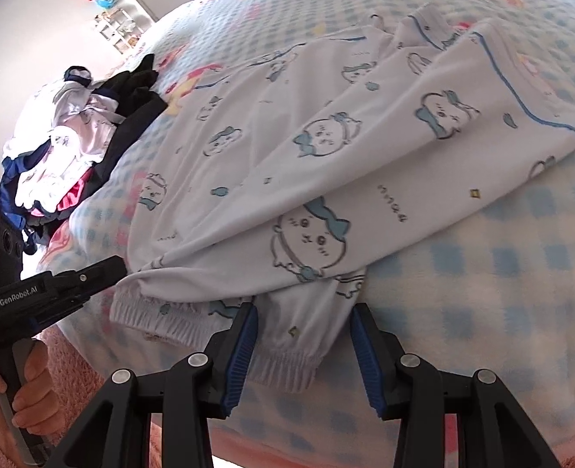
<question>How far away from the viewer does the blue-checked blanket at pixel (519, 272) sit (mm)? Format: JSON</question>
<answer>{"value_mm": 85}</answer>
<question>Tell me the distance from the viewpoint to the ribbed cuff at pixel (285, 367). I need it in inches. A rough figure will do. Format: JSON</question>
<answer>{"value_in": 5}</answer>
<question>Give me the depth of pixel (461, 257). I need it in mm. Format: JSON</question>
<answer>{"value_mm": 100}</answer>
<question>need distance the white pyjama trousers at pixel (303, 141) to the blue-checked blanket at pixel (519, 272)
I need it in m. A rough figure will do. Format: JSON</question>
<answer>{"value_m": 0.13}</answer>
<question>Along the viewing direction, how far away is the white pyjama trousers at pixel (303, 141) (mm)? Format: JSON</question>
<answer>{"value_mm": 148}</answer>
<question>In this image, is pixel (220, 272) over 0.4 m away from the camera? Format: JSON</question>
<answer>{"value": false}</answer>
